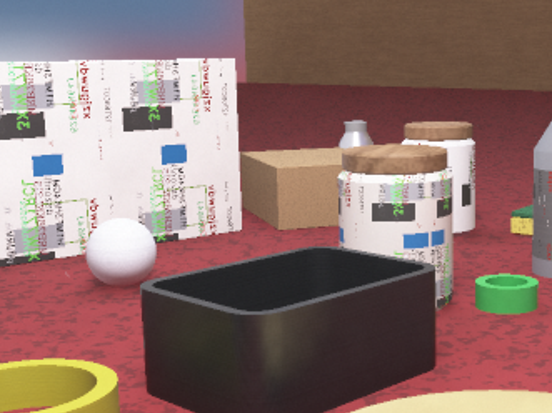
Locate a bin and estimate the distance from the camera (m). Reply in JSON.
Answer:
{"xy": [292, 342], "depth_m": 0.497}

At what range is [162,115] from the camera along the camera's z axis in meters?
0.99

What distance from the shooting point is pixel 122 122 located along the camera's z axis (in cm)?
97.1

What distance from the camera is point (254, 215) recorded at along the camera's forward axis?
116.0cm

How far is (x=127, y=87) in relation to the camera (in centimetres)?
97.0
